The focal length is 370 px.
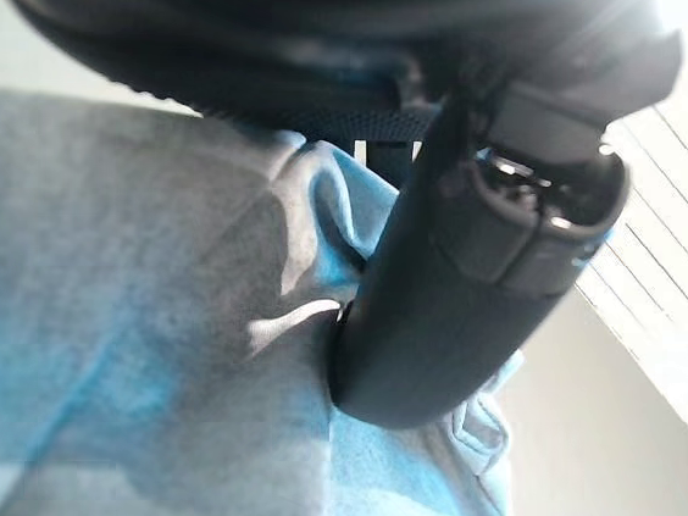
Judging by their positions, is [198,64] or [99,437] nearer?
[198,64]

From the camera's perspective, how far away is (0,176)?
0.354 ft

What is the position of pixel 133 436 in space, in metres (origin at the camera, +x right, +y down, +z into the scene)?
(-0.049, 0.042, 0.090)

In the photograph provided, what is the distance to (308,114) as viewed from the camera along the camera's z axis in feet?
0.26

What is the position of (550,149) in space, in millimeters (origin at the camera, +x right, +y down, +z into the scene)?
(29, -15, 50)

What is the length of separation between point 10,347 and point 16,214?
1.43 inches

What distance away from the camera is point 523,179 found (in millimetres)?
52

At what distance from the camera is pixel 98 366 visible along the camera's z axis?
3.76 inches

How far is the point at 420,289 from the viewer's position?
6.2 cm

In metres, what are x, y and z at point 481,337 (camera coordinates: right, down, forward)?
(0.024, 0.014, 0.064)

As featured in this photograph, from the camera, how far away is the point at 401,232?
0.06m

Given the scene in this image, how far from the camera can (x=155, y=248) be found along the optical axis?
0.346 feet

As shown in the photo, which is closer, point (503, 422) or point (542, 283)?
point (542, 283)

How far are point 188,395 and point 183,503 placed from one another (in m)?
0.02

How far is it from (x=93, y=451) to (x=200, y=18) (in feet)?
0.31

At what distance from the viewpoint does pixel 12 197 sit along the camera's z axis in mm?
108

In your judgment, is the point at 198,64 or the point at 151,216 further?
the point at 151,216

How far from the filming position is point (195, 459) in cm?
8.5

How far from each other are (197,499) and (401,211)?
7.5cm

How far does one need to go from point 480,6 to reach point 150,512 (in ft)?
0.40

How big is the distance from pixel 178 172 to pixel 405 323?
0.271 feet
